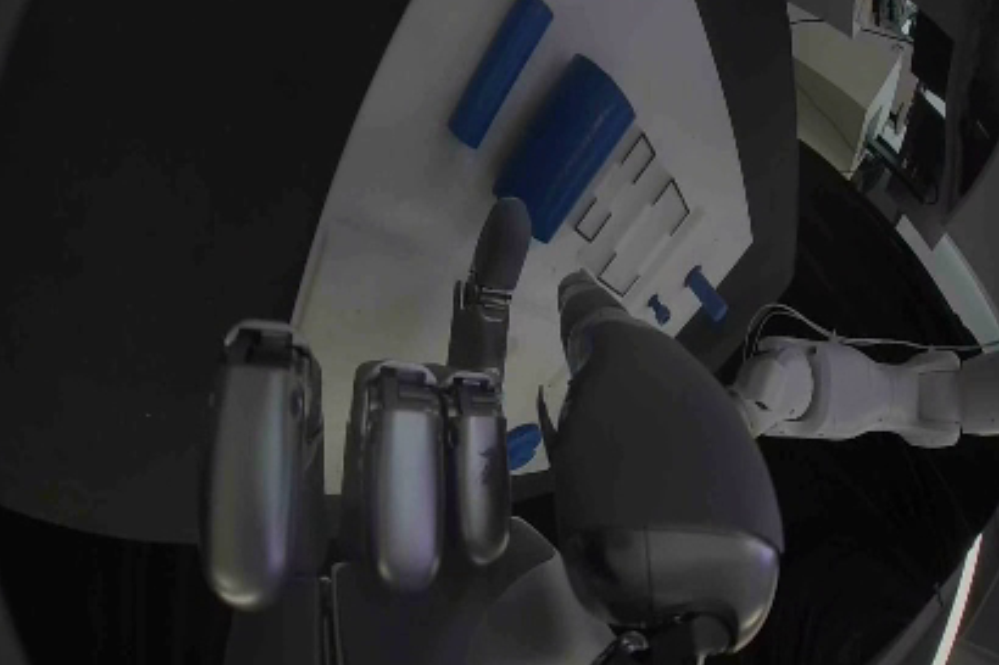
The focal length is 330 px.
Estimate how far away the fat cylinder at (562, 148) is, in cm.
12.3
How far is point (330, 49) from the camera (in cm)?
8.6
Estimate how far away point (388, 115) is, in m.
0.109
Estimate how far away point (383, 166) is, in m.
0.120
